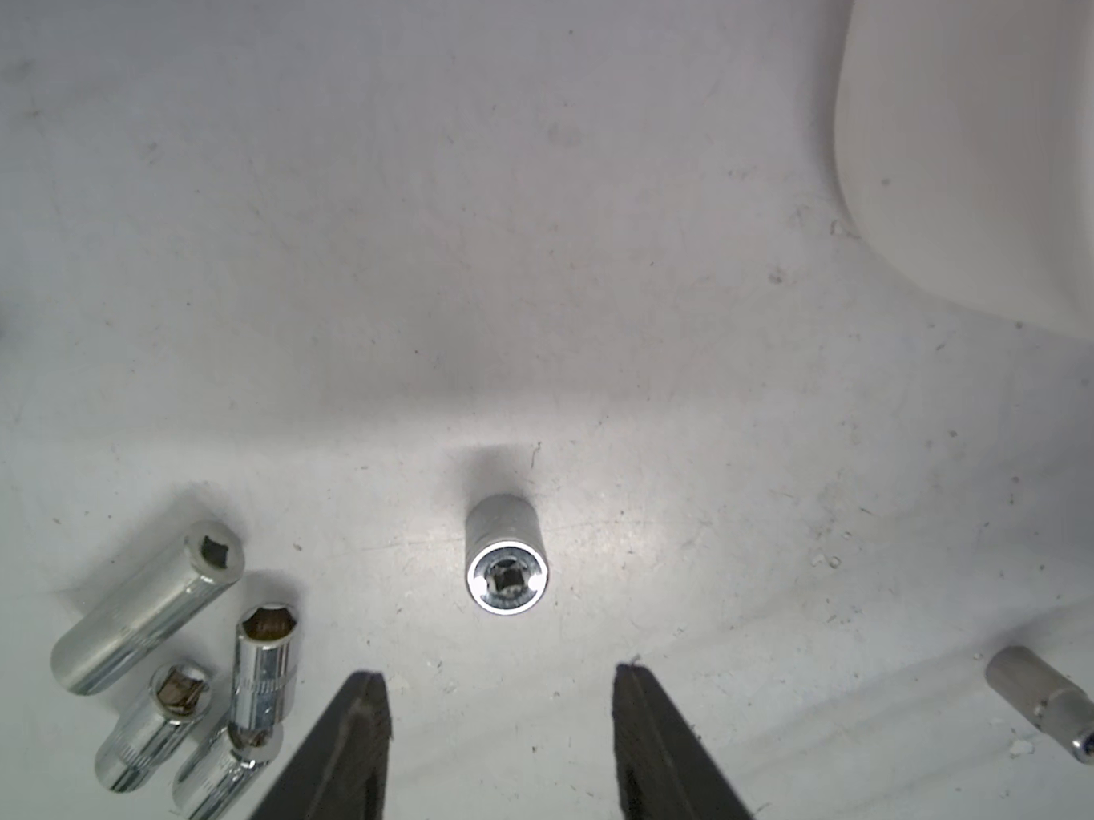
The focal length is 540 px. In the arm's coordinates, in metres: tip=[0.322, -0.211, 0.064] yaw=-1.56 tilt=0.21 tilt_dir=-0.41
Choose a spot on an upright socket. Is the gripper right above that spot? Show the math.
Upright socket: at (505, 568)
Spot straight below the gripper: (467, 581)
Error right in the picture ≈ 0.009 m
Error up in the picture ≈ 0.001 m
Picture right, in the arm's axes = (cos(yaw), sin(yaw)) = (cos(-1.56), sin(-1.56)) = (0.011, -1.000)
Picture up, in the arm's axes = (-sin(yaw), cos(yaw)) = (1.000, 0.011)
Move = error right × picture right + error up × picture up = 0.009 × (0.011, -1.000) + 0.001 × (1.000, 0.011) = (0.001, -0.009) m
Target = tip + move = (0.322, -0.211) + (0.001, -0.009) = (0.323, -0.220) m
Length of the move = √(0.001² + (-0.009)²) = 0.009 m
Lined up (within 0.02 m)? 0.009 < 0.02, so yes
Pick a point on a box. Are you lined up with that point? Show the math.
Box: at (990, 151)
Spot straight below the gripper: (467, 581)
Error right in the picture ≈ 0.073 m
Error up in the picture ≈ 0.082 m
Picture right, in the arm's axes = (cos(yaw), sin(yaw)) = (cos(-1.56), sin(-1.56)) = (0.011, -1.000)
Picture up, in the arm's axes = (-sin(yaw), cos(yaw)) = (1.000, 0.011)
Move = error right × picture right + error up × picture up = 0.073 × (0.011, -1.000) + 0.082 × (1.000, 0.011) = (0.083, -0.072) m
Target = tip + move = (0.322, -0.211) + (0.083, -0.072) = (0.405, -0.283) m
Length of the move = √(0.083² + (-0.072)²) = 0.110 m
Lined up (within 0.02 m)? 0.110 ≥ 0.02, so no
